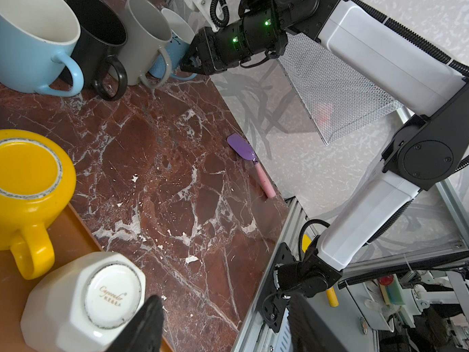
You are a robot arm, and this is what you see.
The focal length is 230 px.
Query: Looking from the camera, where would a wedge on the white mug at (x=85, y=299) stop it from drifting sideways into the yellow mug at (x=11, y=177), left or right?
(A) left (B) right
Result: A
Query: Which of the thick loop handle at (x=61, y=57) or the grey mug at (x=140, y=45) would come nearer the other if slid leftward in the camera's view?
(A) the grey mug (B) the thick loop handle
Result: A
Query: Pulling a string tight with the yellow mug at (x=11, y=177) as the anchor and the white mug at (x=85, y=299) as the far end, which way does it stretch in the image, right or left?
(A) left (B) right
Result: B
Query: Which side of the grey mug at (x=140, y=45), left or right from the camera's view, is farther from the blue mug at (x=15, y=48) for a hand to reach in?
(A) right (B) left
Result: A
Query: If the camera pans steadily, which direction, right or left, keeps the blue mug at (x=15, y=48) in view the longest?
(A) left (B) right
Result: A
